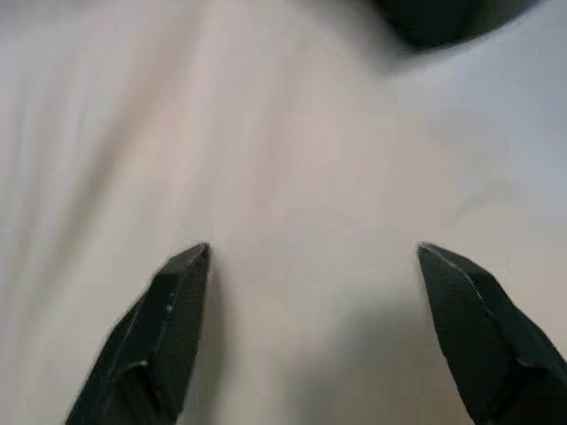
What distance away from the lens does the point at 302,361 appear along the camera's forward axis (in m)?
0.10

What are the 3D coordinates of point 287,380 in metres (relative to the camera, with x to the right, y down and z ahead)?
(0.001, 0.049, 0.103)

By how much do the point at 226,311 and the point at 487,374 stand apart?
7.0cm

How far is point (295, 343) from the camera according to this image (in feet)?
0.35

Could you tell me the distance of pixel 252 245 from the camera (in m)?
0.11

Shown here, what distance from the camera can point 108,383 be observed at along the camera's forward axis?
63mm

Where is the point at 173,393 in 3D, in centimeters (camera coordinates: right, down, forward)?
(-2.3, 3.9, 7.4)

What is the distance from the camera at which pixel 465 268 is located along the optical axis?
3.37 inches

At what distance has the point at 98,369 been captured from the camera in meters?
0.07

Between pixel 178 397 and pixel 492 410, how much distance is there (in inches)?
2.55

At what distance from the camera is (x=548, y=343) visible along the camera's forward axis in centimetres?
7.0

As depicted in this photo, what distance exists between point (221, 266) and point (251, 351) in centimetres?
2.7

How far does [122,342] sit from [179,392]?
0.73 inches

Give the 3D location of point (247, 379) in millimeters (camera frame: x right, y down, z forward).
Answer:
(-10, 49, 103)

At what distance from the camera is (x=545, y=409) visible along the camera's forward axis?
70 millimetres

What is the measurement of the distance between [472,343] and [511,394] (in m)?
0.01

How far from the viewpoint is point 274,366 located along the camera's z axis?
0.341 feet

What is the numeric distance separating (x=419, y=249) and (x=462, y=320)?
2.7cm
